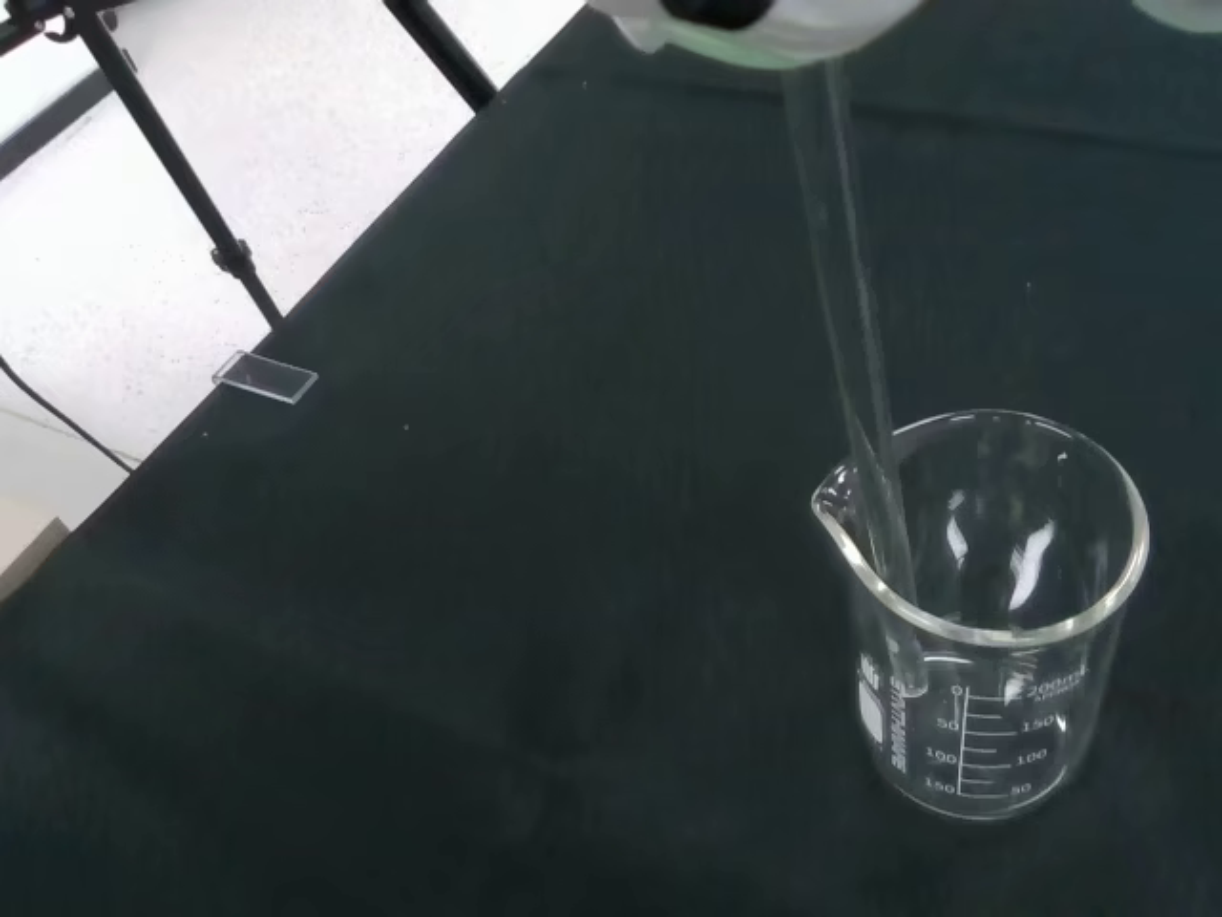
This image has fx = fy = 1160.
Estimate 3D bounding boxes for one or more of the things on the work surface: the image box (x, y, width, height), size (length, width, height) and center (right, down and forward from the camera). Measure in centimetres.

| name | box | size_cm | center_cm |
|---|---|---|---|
| clear glass beaker | [811, 411, 338, 409] | [6.8, 6.7, 9.6] | [9.5, 4.5, 30.8] |

